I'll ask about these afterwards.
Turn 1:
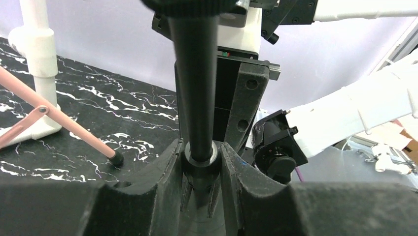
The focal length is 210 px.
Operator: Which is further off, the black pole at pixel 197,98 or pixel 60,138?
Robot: pixel 60,138
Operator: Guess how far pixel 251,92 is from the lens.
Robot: 0.153 m
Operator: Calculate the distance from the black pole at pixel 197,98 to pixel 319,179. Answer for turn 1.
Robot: 0.497 m
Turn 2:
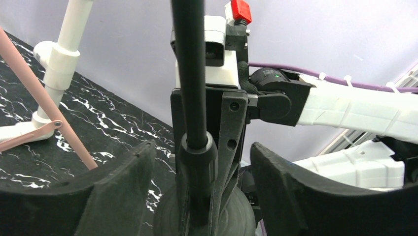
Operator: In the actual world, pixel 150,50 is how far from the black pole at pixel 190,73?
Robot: 0.533 m
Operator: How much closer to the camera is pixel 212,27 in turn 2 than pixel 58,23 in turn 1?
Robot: 0.391 m
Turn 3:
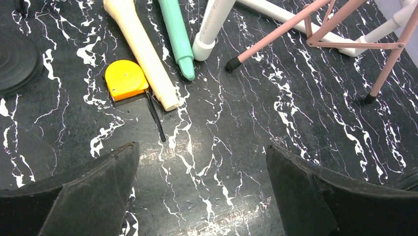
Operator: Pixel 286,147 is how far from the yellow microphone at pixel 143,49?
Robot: 0.299 m
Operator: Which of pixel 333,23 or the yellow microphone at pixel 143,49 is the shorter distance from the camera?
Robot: pixel 333,23
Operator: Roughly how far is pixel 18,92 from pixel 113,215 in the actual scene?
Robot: 0.289 m
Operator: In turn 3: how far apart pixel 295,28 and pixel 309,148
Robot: 0.285 m
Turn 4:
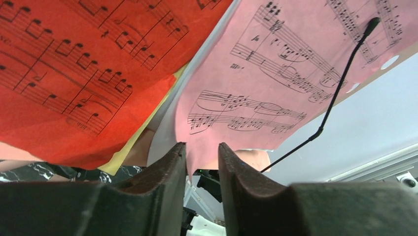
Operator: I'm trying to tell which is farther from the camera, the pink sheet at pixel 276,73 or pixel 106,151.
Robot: the pink sheet at pixel 276,73
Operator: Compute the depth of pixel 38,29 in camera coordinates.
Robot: 0.080 m
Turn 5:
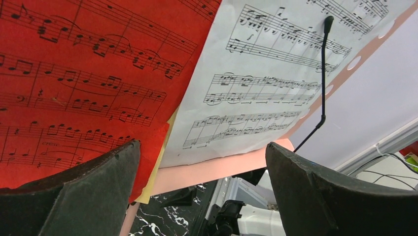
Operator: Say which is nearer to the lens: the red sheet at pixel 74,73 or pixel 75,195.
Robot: pixel 75,195
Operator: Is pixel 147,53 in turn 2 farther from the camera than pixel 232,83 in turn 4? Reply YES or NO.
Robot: YES
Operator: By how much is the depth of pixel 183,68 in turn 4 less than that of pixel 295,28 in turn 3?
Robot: 0.377 m
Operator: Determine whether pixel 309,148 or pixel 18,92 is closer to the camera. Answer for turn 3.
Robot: pixel 18,92
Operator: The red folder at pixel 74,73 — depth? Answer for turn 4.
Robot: 0.094 m
